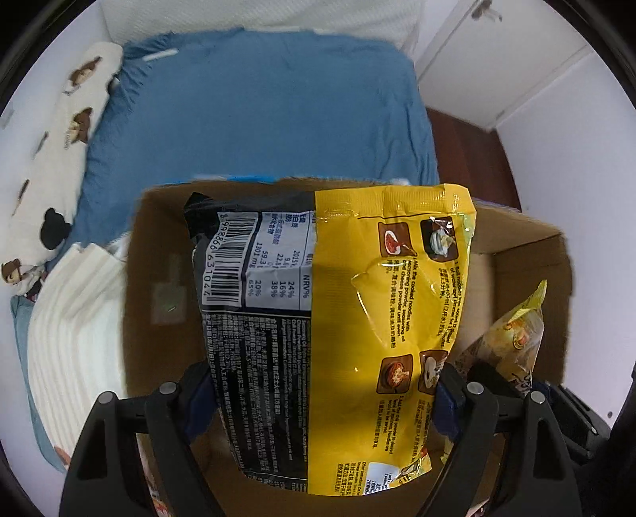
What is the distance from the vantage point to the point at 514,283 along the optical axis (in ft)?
0.690

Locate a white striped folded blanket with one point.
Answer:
(75, 330)

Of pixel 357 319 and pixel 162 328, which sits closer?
pixel 357 319

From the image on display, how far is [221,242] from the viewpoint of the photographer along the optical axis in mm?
83

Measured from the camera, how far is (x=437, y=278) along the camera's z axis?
0.261 feet

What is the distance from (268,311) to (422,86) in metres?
1.659

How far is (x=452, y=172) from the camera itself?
119.4 cm

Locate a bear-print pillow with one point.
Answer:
[52, 167]

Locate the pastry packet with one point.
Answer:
(512,338)

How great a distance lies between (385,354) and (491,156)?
1907 mm

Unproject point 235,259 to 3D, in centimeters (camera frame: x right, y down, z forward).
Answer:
(-3.1, -0.4, 8.0)

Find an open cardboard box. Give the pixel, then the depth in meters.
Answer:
(158,247), 0.135 meters

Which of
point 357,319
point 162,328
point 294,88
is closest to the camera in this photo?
point 357,319

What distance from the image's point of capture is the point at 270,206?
0.090 metres

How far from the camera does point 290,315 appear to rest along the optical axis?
7.7cm

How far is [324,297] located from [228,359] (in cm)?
4.0

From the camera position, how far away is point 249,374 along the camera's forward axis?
7.8 cm

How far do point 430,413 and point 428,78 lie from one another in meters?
1.637

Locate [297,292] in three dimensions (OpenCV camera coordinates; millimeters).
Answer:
(-9, 7, 77)

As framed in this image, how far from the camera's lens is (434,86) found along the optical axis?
1.089 m

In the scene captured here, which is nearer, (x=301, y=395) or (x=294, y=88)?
(x=301, y=395)

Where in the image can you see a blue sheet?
(258,111)
